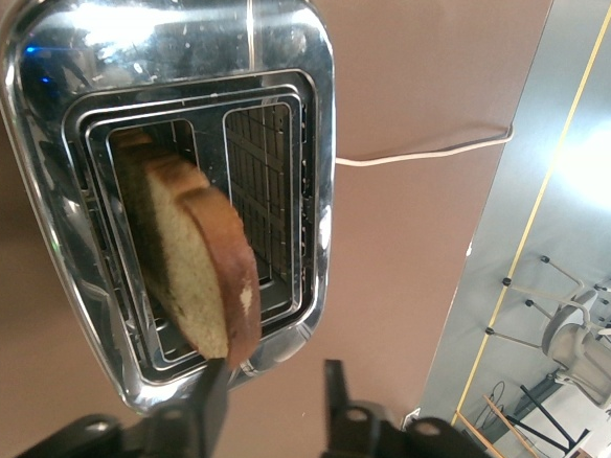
> State how much farther from the camera the spot at (579,339) is than the chrome toaster at pixel (283,46). (in inches) Digits only.
97.7
> Which of the two, the spot at (207,256) or the spot at (459,253), is further from the camera?
spot at (459,253)
> For this image, determine the depth of the spot at (262,137). (in inches) Digits only.
9.7
> is the bread at pixel (193,255) more distant from the lens than the spot at (317,275)
No.
